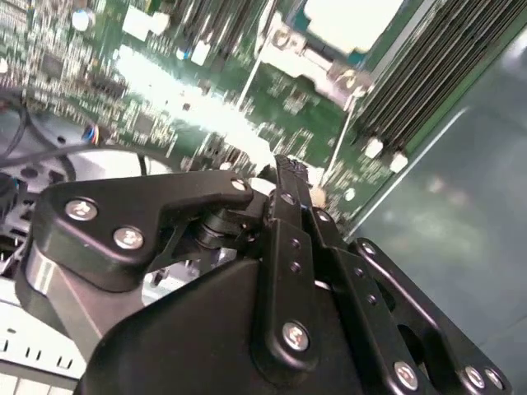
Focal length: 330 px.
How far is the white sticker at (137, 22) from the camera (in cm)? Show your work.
Real span ≈ 1.3 cm
Endpoints: (125, 17), (148, 28)
Span in the image = sqrt((148 - 125)^2 + (28 - 17)^2) = 25 px
Distance from the camera = focal length * real span / span in the image = 330 * 1.3 / 25 = 17.2 cm
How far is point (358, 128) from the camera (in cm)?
20.5
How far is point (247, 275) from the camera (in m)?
0.081
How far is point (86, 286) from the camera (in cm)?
6.5
